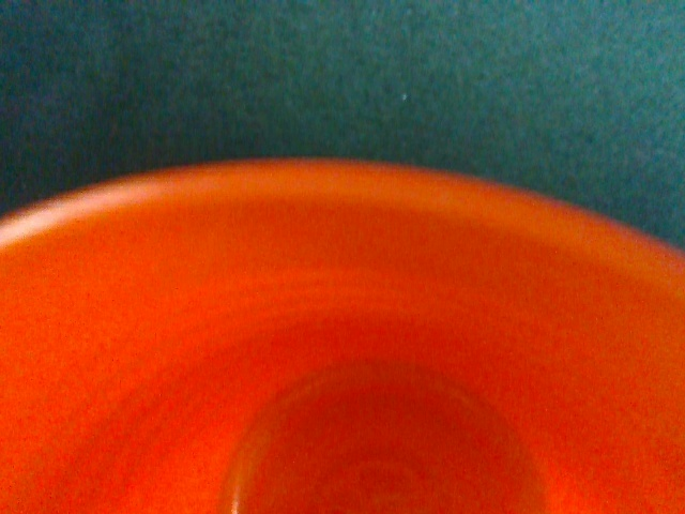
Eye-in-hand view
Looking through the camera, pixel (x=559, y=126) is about 120 millimetres away.
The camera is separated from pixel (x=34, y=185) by 122 millimetres.
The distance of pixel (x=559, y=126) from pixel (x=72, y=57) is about 90 millimetres.
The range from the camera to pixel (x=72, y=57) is 121 millimetres.
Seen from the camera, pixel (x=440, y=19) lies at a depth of 120 millimetres.
